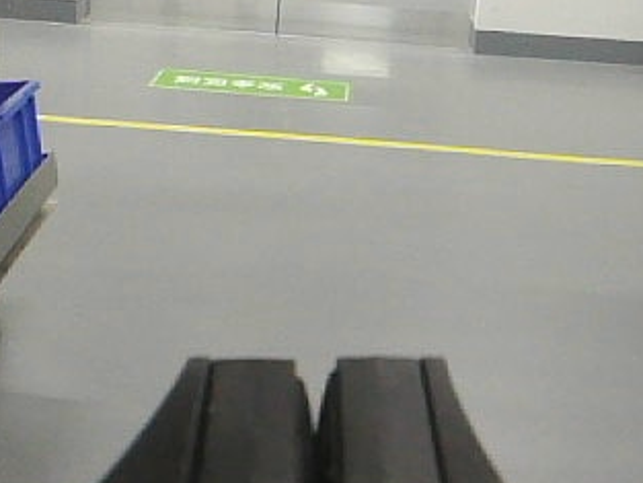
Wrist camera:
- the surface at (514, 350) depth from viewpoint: 208.5 cm
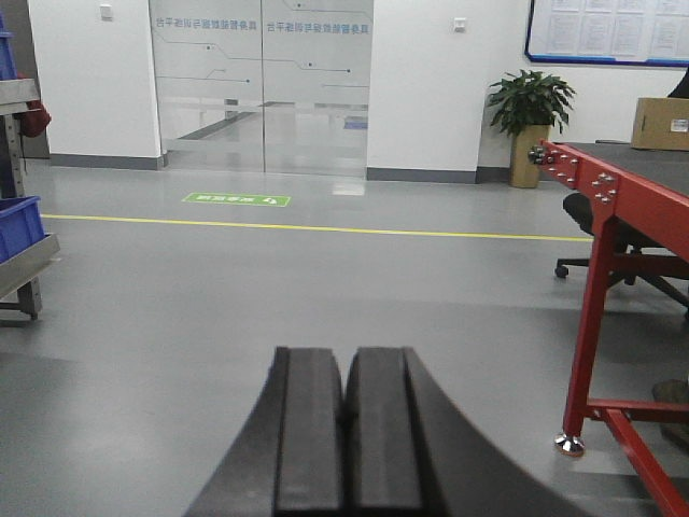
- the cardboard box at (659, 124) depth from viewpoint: 159.5 cm
